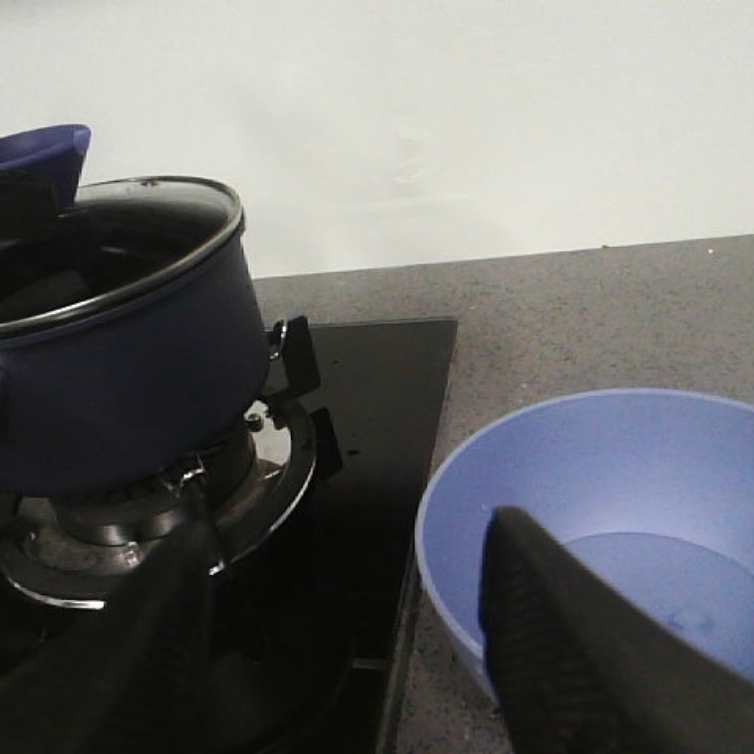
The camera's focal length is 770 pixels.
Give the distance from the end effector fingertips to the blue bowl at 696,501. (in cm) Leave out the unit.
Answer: 24.2
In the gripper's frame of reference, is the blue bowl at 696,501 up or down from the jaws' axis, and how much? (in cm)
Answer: down by 9.2
